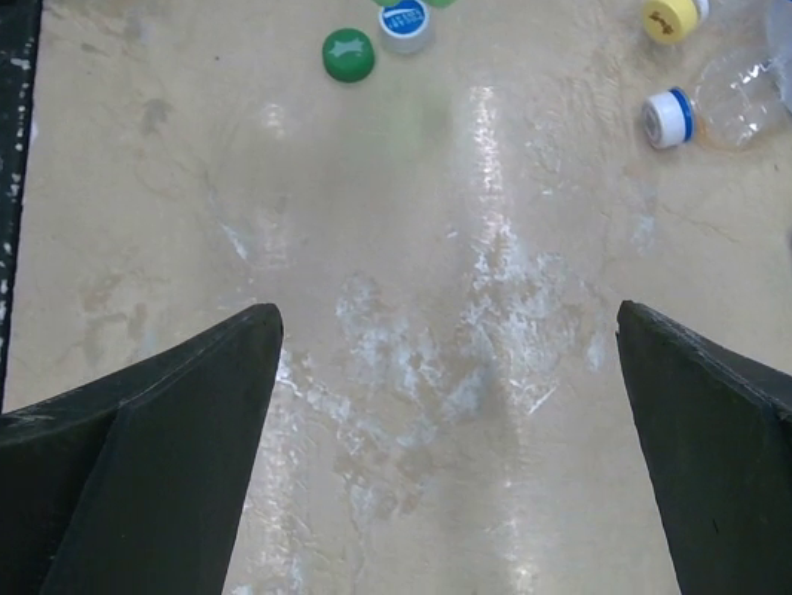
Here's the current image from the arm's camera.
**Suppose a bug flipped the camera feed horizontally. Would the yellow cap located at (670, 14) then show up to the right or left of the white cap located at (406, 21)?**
Left.

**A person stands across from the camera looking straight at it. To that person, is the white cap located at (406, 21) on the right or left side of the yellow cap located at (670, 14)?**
Right.

